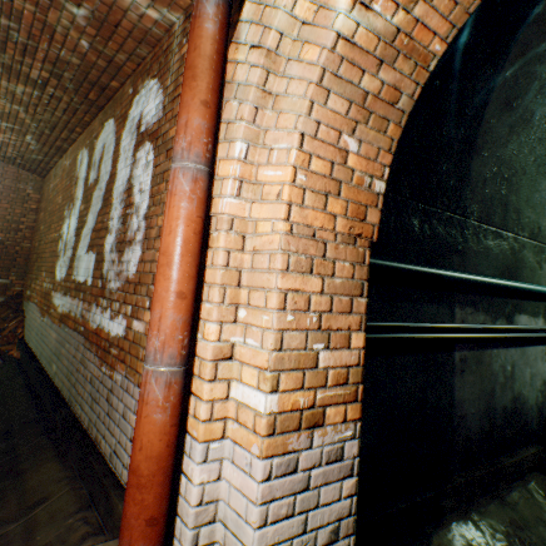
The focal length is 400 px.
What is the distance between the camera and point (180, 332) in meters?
2.02

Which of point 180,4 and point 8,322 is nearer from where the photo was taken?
point 180,4

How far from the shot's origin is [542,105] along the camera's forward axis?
11.9 feet

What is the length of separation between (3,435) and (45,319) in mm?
2437

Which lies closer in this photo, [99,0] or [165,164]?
[165,164]

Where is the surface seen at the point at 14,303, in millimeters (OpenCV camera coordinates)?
(-6046, 643, 9855)

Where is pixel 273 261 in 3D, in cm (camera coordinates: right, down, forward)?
(1, -7, 197)

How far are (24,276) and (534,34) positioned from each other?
11.4m

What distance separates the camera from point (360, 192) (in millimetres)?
2179

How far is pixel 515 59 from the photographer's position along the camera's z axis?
307 centimetres

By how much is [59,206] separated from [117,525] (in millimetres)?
6400

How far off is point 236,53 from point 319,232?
111 cm

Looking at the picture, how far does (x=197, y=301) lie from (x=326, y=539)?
1339 mm

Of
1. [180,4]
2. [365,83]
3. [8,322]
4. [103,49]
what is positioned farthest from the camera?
[8,322]

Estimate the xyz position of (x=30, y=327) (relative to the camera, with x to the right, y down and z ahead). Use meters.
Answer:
(-4.74, 1.00, 8.29)

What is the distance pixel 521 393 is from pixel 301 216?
4.54 meters

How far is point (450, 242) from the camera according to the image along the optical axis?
3942mm

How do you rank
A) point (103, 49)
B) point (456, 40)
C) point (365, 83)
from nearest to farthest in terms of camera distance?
point (365, 83) → point (456, 40) → point (103, 49)

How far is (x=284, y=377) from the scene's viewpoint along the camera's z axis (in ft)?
6.48

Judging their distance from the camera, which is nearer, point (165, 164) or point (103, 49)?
point (165, 164)

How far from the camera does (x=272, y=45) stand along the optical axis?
1.90m

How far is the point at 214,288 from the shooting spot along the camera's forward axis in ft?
6.86

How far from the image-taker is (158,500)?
199cm
